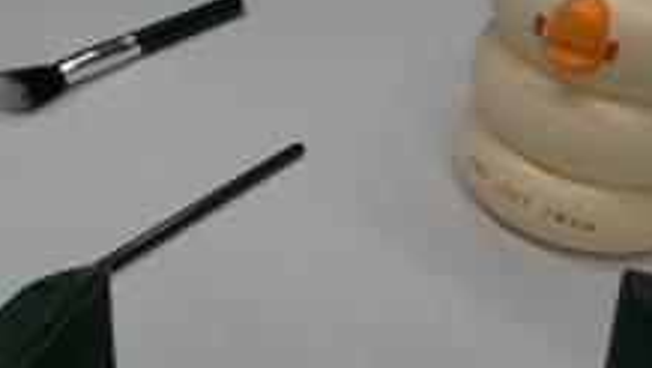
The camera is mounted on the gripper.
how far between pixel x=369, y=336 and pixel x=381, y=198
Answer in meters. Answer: ~0.07 m
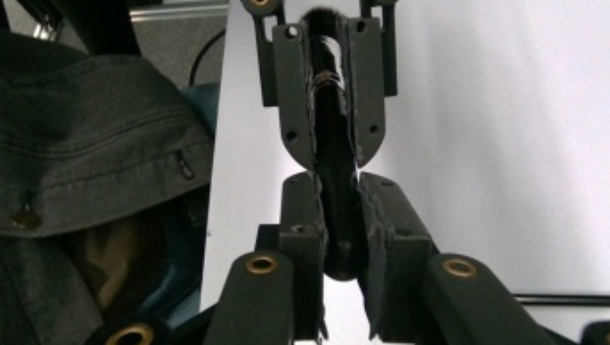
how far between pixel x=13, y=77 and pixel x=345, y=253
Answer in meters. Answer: ~0.31 m
